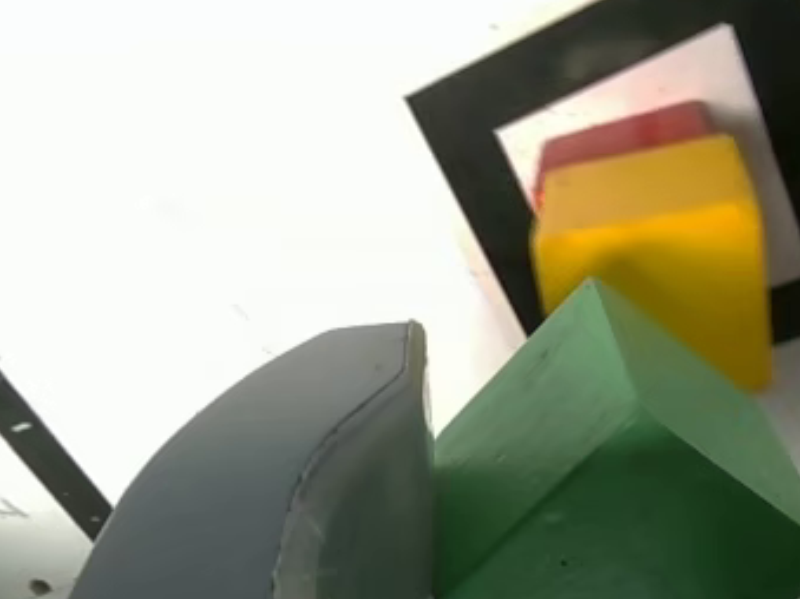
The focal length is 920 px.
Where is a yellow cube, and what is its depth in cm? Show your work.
Location: (659, 222)
Edge pixels: (538, 283), (763, 258)
Apparent span = √((763 − 538)² + (283 − 258)²) = 226 px
Actual span ≈ 4.0 cm
Depth = focal length × actual span / apparent span = 920 × 4.0 / 226 = 16.3 cm
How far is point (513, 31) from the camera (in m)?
0.226
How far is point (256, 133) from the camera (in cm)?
25.1
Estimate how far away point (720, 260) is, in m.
0.166
